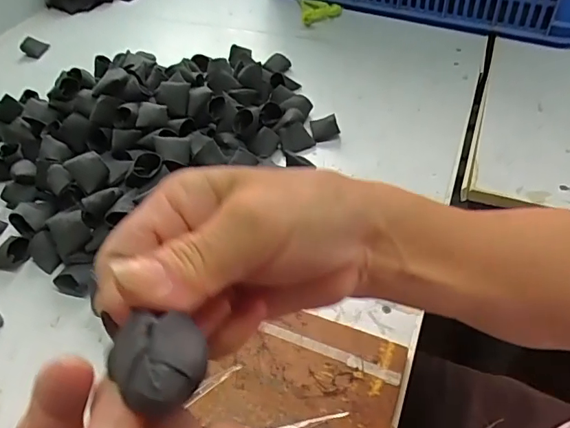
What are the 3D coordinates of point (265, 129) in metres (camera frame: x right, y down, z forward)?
(-0.026, -0.106, 0.589)

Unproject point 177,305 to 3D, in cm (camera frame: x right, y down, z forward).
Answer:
(-3.3, 2.8, 14.5)

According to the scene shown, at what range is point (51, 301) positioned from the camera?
461 mm

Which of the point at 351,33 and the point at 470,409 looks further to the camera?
the point at 351,33

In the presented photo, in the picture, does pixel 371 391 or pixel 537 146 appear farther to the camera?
pixel 537 146

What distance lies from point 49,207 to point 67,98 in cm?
16.6

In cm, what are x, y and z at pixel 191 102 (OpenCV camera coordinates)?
(-11.5, -13.7, 56.8)

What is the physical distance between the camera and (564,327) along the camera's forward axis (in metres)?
0.276

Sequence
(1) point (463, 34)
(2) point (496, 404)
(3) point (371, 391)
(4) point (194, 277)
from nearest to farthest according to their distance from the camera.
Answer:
(4) point (194, 277)
(3) point (371, 391)
(2) point (496, 404)
(1) point (463, 34)

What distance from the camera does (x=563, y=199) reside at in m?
0.519

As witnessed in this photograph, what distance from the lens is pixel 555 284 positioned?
0.261m

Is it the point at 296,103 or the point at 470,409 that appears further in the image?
the point at 296,103

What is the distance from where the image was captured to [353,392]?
14.76 inches

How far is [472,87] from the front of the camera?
703 mm

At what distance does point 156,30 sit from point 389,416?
0.765 m

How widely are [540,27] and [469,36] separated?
10.1 centimetres

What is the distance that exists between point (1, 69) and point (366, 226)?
85.3cm

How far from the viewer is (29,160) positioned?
0.570m

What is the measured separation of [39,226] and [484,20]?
0.714 m

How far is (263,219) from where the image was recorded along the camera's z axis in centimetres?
15.7

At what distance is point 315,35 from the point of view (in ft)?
2.687

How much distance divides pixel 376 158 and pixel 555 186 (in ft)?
0.643

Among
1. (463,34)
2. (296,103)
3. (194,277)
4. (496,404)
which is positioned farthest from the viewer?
(463,34)
